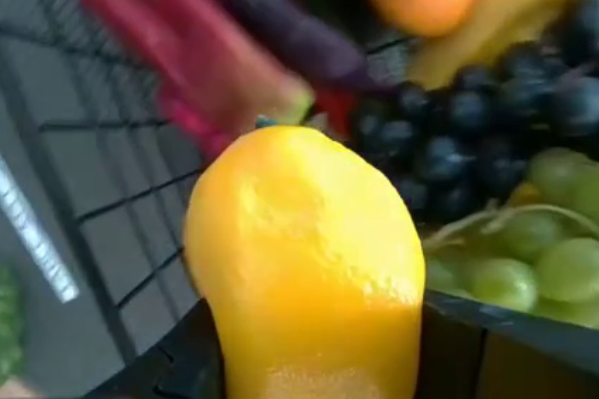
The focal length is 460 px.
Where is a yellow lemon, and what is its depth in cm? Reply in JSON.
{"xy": [305, 282], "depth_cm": 7.9}
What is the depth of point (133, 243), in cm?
25.8
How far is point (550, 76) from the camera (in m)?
0.152
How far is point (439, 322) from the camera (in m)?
0.079
